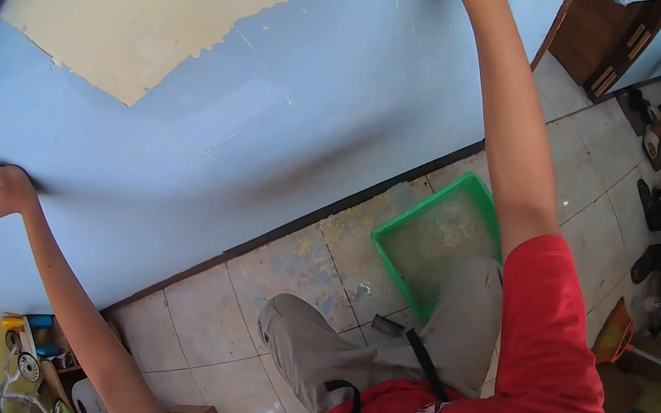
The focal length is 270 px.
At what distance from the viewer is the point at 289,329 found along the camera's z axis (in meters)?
0.543

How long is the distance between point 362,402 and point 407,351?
0.154m

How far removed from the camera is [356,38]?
257 millimetres

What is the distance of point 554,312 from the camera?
0.472ft

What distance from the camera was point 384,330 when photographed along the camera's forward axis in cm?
78.7

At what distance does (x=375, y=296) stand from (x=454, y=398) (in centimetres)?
45.9

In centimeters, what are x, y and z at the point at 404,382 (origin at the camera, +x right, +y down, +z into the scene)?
(15.1, 37.7, 45.9)

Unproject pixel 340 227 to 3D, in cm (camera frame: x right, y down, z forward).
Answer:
(3.3, 7.2, 90.2)

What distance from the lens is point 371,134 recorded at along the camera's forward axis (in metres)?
0.496

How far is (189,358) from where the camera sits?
0.924 meters

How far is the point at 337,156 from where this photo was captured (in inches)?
20.91

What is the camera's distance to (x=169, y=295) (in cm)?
100.4

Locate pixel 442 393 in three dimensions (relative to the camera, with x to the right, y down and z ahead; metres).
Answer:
(0.214, 0.373, 0.393)

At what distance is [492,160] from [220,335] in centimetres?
106.1

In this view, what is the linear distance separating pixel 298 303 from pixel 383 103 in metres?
0.484

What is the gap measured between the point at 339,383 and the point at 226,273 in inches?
25.41

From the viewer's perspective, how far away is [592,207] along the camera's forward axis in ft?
2.301

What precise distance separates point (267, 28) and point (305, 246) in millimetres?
764
